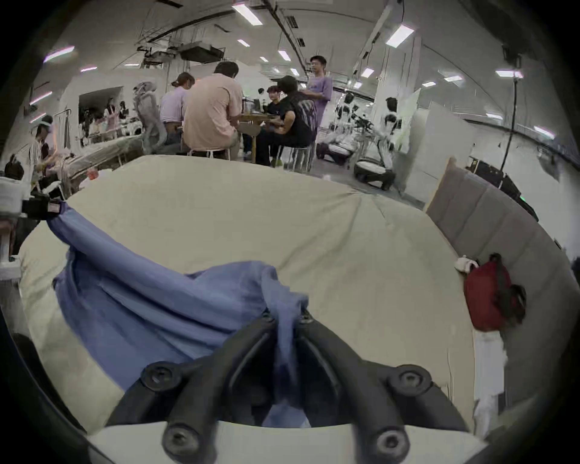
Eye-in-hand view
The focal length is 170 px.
**Question:** Based on this photo, what's the distance between the point at (413,147) and the point at (182,142)? Give it in meters. Round it.
**Answer:** 3.4 m

**Question:** What distance separates the point at (374,174) from the point at (381,109)? Give it in meters. Round it.
**Answer:** 3.5 m

**Question:** Tell me if the point at (413,147) is farther away than the point at (381,109). True or false?
**Answer:** False

**Question:** What's the depth of the point at (360,313) in this frame? Give it in meters. Round it.
**Answer:** 0.3 m

**Question:** Which one's further back, the point at (270,246) or the point at (182,142)?
**Answer:** The point at (182,142)

**Question:** depth from camera for the point at (420,264)
Give it in meters. Round it.
**Answer:** 0.4 m

